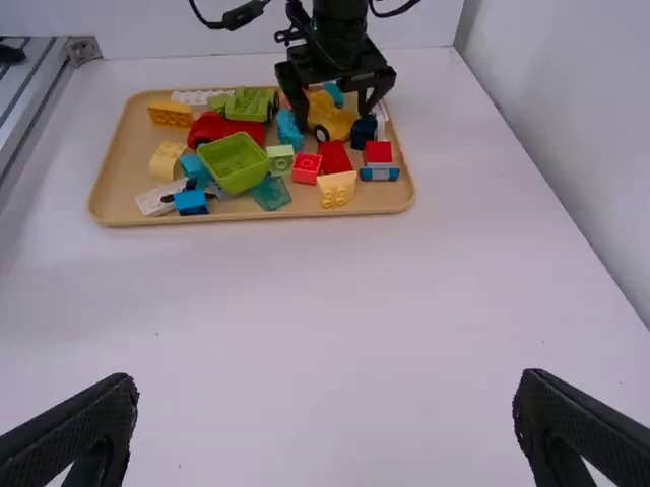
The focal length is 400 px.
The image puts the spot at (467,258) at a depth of 17.0 in.
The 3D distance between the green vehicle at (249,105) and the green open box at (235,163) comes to 4.4 in.
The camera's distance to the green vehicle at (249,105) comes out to 21.1 in.
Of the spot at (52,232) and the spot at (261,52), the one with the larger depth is the spot at (261,52).
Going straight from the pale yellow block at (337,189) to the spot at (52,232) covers 12.6 in.
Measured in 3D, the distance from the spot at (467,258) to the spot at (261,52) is 20.5 in.
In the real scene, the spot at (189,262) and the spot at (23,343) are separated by 6.3 in, point to point.
